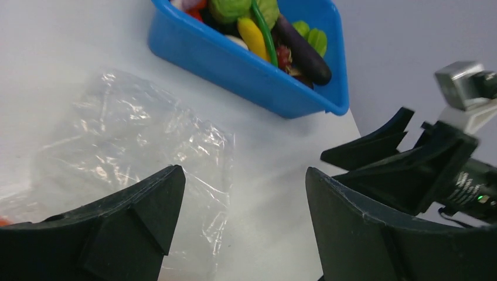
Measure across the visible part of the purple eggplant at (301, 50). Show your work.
Physical size ~ 4.3 cm
Edges: (292, 58), (309, 45)
Size in pixels = sqrt((309 - 292)**2 + (58 - 45)**2) = 21 px
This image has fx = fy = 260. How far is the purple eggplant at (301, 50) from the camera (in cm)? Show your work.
Distance = focal length * physical size / size in pixels = 260 * 4.3 / 21 = 53.2 cm
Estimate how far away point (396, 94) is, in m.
0.700
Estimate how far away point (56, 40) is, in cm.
32.7
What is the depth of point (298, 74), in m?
0.536
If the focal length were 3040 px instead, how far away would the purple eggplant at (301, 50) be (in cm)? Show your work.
Distance = focal length * physical size / size in pixels = 3040 * 4.3 / 21 = 622.5 cm
